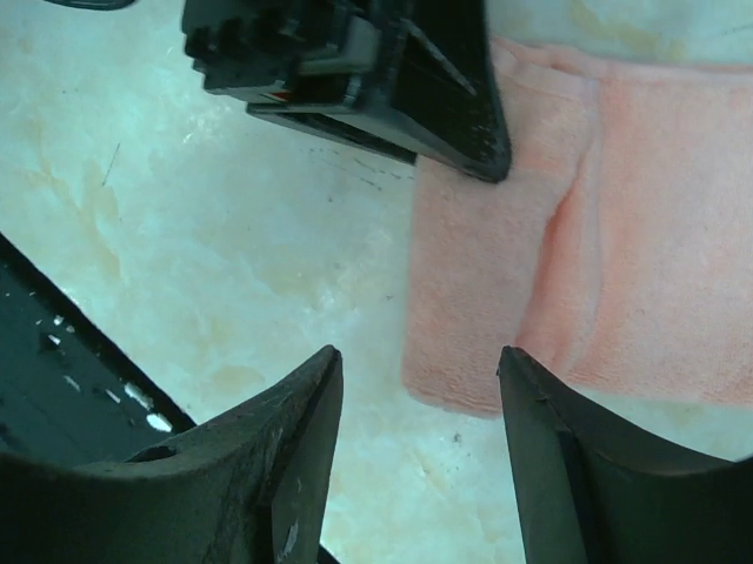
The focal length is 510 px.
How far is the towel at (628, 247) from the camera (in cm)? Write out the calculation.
True span ≈ 12.7 cm
Endpoints: (614, 392), (646, 65)
Span in the image = √((646 − 614)² + (392 − 65)²) = 329 px
Distance from the camera = focal length × true span / span in the image = 510 × 12.7 / 329 = 19.7 cm
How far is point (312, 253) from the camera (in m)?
0.218
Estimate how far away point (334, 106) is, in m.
0.117
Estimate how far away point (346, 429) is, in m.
0.232
